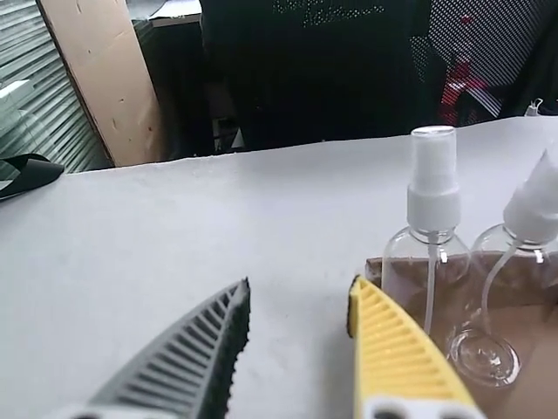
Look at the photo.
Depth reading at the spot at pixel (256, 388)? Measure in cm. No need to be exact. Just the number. 24
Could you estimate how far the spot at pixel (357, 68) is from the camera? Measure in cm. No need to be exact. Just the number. 50
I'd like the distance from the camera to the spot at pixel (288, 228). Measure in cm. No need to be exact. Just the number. 36
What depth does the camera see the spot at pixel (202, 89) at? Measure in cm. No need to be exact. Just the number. 183
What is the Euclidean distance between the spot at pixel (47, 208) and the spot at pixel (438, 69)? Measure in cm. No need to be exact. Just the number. 52
